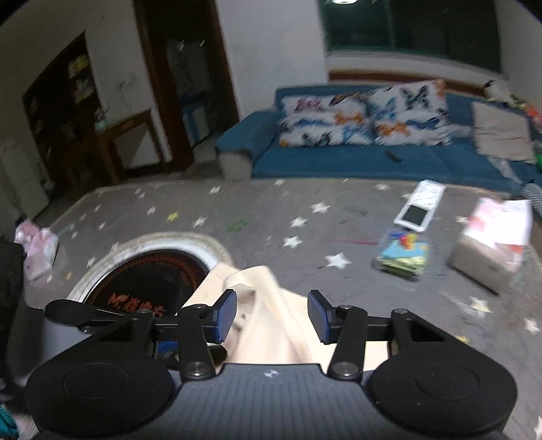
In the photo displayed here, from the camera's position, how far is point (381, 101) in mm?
1423

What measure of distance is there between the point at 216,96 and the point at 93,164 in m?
2.114

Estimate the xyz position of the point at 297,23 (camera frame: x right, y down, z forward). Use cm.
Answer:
(18.3, -156.1, 136.7)

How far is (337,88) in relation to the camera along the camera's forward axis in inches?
60.68

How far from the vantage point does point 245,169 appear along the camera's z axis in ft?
4.348

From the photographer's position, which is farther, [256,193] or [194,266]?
[256,193]

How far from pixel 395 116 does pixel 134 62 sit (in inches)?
92.75

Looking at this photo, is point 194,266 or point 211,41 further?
point 211,41

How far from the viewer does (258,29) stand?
144.9 cm

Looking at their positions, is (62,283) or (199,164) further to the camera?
(199,164)

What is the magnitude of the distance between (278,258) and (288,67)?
184.1 centimetres

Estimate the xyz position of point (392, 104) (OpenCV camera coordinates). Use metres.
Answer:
(0.812, -0.883, 1.404)

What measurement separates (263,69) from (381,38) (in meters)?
1.298

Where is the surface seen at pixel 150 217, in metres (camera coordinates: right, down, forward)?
(-0.248, -0.036, 0.470)

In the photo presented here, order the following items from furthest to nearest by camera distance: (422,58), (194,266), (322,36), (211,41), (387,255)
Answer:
1. (211,41)
2. (422,58)
3. (322,36)
4. (194,266)
5. (387,255)

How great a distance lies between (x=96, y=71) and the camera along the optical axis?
1.796 metres

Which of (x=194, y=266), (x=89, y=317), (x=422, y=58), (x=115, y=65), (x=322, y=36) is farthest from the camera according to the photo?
(x=115, y=65)

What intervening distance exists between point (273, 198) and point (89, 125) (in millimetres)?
3535

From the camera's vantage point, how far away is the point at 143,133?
7.290 feet

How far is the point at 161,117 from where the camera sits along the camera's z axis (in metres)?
2.096

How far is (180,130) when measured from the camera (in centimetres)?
233.2

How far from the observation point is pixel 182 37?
2.766 metres

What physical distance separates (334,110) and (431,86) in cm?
73.9
